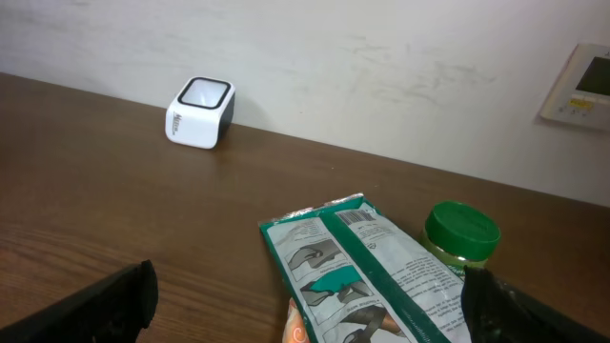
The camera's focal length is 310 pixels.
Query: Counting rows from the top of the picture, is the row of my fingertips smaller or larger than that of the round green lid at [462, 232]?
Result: The row number is larger for the fingertips.
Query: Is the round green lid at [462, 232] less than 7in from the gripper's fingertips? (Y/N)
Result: N
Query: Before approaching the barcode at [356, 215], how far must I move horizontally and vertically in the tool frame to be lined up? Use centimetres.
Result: The in-plane displacement from the gripper axis to the barcode at [356, 215] amounts to 6.1cm to the right and 12.2cm down.
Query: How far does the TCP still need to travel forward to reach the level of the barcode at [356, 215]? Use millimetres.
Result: 228mm forward.
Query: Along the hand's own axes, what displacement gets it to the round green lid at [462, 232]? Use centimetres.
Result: It's 14.9cm to the right, 10.1cm down and 16.7cm forward in the gripper's frame.
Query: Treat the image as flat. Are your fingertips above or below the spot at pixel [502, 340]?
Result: In the image, the fingertips are above the spot at pixel [502, 340].
